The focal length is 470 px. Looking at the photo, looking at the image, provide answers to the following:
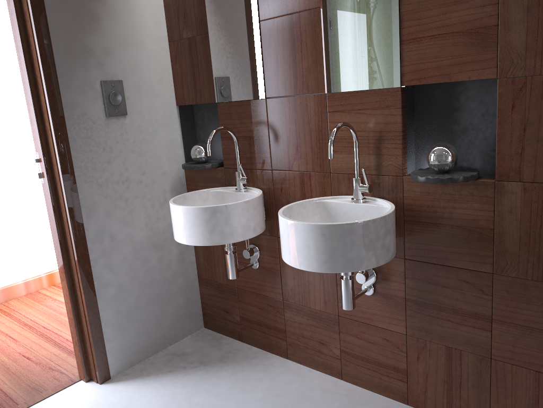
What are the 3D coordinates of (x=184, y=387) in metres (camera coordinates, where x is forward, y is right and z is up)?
(2.18, -0.40, -0.85)

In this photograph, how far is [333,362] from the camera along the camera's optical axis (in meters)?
2.14

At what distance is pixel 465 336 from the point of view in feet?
5.57

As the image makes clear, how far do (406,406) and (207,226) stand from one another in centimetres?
110

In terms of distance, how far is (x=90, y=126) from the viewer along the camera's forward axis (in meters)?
2.12

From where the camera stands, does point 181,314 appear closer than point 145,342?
No

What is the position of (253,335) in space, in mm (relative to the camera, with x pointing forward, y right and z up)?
(2472, -96, -690)

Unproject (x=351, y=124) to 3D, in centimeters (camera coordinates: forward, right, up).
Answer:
(181, 31, 31)

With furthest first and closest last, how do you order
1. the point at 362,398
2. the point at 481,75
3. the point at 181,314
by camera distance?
the point at 181,314
the point at 362,398
the point at 481,75

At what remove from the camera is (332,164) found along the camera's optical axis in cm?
191

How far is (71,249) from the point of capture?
6.98 ft

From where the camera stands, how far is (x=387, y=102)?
169cm

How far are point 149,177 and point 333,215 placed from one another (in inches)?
40.2

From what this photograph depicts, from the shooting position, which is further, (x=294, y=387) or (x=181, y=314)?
(x=181, y=314)

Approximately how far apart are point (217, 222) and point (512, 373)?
120 centimetres

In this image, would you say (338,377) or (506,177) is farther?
(338,377)

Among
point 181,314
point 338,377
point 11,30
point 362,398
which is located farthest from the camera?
point 11,30

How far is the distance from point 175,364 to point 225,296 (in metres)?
0.42

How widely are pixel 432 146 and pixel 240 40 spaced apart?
99 centimetres

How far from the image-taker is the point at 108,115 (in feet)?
7.13

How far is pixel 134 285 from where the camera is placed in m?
2.37

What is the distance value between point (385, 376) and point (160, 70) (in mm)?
1785

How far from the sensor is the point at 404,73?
5.35 feet
